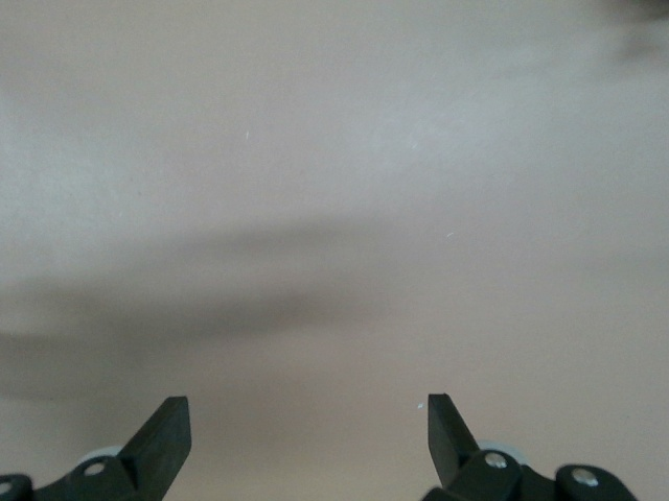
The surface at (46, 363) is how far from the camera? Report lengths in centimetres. 53.3 centimeters
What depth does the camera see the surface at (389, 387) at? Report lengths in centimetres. 51.5 centimeters
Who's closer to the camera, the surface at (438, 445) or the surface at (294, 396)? the surface at (438, 445)
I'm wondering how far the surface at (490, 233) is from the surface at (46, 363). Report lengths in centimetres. 59.3 centimeters
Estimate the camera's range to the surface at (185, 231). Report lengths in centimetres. 49.0 centimeters
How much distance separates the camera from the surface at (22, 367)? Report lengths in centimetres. 53.4 centimeters
